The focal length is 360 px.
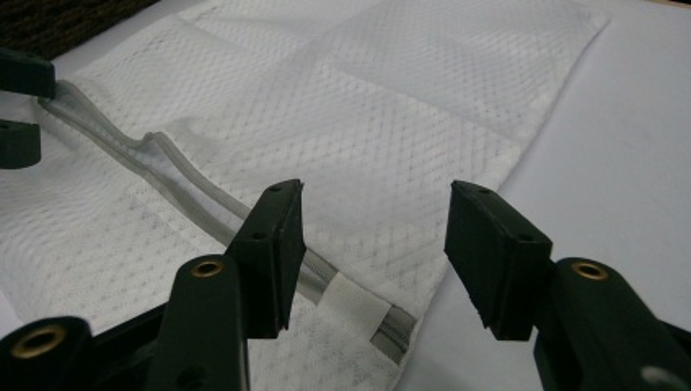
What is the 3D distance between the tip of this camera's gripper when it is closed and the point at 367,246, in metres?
0.039

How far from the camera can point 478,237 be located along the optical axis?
83mm

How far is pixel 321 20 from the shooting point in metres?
0.275

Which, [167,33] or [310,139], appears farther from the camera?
[167,33]

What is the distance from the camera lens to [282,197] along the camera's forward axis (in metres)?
0.087

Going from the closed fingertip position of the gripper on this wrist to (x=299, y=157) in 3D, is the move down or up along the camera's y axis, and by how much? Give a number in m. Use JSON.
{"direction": "up", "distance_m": 0.026}

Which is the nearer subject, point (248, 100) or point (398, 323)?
point (398, 323)

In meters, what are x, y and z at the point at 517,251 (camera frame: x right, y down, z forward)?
(0.034, 0.011, 0.070)

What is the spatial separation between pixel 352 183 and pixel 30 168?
183mm

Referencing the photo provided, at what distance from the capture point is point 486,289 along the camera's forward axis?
0.259 ft

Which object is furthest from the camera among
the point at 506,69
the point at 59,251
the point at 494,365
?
the point at 506,69

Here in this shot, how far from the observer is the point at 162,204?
17.4cm

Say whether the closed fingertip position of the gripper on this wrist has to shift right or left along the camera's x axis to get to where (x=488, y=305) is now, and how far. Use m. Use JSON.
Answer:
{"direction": "right", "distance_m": 0.023}

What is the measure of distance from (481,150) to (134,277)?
174 millimetres

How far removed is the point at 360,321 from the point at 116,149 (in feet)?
0.566

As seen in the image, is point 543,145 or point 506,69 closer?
point 543,145

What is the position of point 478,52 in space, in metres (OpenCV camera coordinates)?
(0.092, -0.098, 0.243)

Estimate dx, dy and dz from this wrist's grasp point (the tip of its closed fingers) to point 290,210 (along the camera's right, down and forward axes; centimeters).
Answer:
(-2.2, -0.3, -2.9)

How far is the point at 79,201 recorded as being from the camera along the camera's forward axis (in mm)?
181

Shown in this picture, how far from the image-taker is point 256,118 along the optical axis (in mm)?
198

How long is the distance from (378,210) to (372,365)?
0.216 ft

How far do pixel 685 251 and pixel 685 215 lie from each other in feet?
0.068

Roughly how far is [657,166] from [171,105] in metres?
0.276

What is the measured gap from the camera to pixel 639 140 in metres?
0.190

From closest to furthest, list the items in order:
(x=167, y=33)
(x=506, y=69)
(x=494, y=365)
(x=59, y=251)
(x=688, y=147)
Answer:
(x=494, y=365) < (x=59, y=251) < (x=688, y=147) < (x=506, y=69) < (x=167, y=33)

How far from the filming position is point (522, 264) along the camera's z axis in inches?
2.79

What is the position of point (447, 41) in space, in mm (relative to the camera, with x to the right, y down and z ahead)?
(73, -110, 252)
